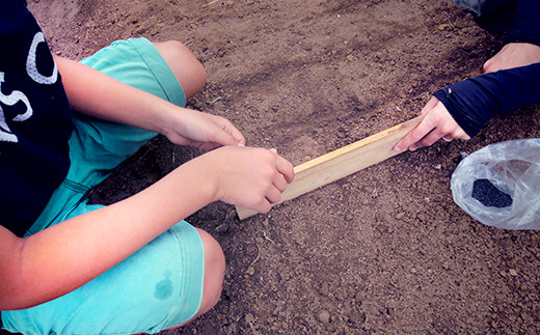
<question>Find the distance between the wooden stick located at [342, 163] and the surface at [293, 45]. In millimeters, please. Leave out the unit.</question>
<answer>268</answer>
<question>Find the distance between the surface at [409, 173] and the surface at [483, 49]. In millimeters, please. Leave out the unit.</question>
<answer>263</answer>
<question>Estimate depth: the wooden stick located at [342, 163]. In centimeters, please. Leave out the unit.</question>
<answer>51.5</answer>
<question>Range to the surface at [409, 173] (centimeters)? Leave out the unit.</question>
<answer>55.5</answer>
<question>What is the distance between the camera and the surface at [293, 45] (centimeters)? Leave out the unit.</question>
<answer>67.9</answer>
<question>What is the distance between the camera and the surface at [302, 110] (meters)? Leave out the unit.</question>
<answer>0.612</answer>
